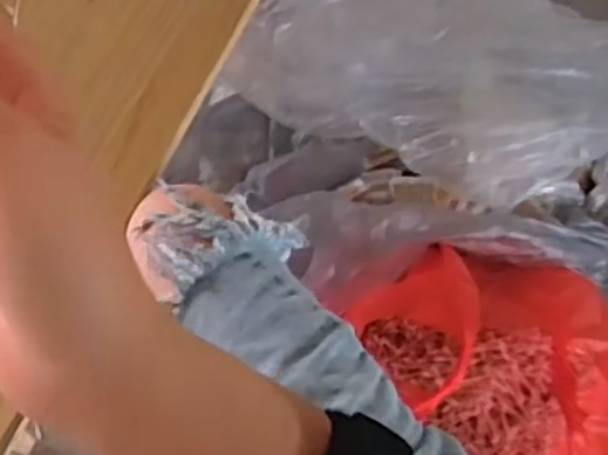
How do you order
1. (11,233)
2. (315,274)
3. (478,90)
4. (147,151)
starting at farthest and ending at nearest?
(478,90)
(315,274)
(147,151)
(11,233)

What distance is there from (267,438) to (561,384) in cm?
55.1

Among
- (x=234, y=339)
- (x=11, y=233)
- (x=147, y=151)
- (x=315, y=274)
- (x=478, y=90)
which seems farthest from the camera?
(x=478, y=90)

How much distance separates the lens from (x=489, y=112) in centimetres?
93.1

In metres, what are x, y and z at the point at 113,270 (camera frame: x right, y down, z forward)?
(-0.049, 0.011, 0.191)

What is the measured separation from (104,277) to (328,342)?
0.947 ft

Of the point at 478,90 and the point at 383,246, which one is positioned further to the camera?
the point at 478,90

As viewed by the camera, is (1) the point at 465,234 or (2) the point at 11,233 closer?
(2) the point at 11,233

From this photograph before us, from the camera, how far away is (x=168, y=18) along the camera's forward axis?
619mm

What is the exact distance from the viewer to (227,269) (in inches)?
18.99

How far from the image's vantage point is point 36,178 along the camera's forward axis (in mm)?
181

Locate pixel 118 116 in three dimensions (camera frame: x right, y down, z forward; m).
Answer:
(-0.141, -0.085, 0.570)

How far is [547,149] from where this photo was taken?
953mm

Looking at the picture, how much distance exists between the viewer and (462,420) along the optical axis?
900 millimetres

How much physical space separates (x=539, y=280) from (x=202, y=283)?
0.564 metres

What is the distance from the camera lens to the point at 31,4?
0.603 meters

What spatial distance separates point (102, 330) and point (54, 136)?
51mm

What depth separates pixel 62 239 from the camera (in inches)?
7.24

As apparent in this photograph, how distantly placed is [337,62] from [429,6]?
14.5 centimetres

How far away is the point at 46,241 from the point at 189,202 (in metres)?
0.315

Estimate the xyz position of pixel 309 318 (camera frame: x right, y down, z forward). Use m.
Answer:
(0.001, 0.055, 0.471)

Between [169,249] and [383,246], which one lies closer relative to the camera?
[169,249]

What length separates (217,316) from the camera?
474mm
